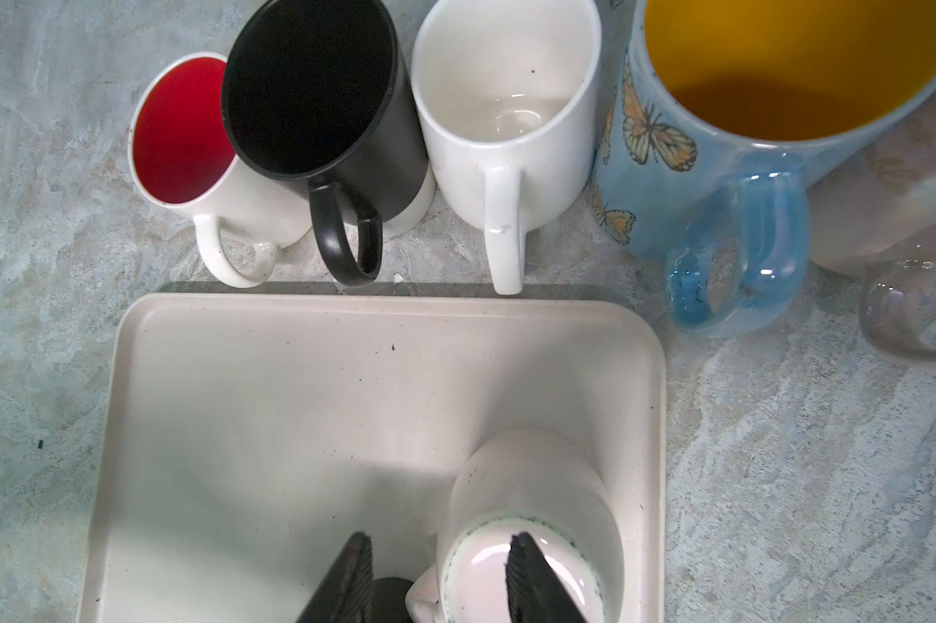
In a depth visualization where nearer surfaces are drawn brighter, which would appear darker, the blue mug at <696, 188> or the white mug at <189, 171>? the white mug
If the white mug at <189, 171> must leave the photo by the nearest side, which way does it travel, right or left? left
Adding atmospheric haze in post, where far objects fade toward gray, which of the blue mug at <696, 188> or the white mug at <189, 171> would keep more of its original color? the blue mug
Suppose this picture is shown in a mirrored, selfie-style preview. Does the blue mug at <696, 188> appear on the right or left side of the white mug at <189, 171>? left
